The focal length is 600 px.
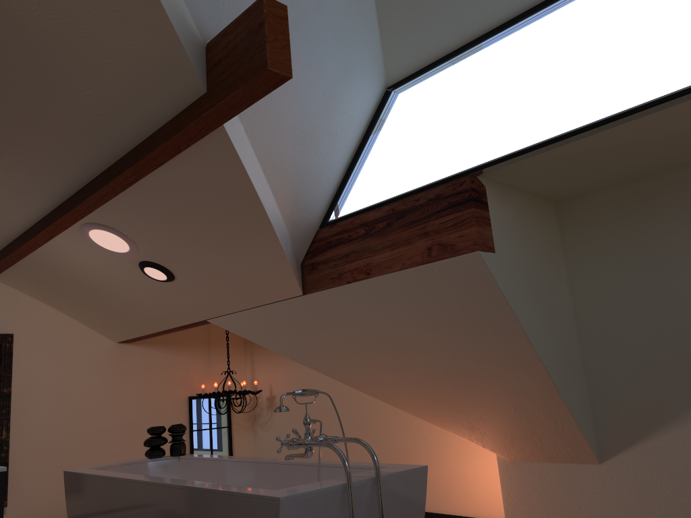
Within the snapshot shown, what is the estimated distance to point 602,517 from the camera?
294cm

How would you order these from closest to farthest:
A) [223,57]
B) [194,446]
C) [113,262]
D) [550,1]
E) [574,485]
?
[223,57] → [550,1] → [574,485] → [113,262] → [194,446]

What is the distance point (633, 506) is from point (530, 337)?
96 cm

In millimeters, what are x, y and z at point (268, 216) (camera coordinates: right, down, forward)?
(-372, -321, 2878)

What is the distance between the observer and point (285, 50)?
2039 mm

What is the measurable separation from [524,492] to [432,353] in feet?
3.06

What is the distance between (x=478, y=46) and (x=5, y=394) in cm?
415

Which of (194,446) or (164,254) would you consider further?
(194,446)

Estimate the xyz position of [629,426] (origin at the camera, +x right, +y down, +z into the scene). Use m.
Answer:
(1.36, 0.69, 2.86)

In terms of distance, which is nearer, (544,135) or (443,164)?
(544,135)

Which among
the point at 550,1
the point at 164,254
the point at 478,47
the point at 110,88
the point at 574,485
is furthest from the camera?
the point at 164,254

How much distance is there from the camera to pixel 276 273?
131 inches

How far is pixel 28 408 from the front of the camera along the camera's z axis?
4700 mm

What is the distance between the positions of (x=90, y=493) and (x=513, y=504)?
2.30m

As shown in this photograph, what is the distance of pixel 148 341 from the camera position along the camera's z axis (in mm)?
5485

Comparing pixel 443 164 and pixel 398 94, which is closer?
pixel 443 164

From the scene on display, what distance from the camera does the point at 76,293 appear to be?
4.53 meters

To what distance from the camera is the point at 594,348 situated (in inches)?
118

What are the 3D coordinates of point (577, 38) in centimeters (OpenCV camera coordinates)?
(95, -100, 244)

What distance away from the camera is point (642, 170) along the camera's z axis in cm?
281

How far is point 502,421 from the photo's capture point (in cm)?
316

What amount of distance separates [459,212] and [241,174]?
993 mm

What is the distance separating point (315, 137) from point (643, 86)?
147 cm
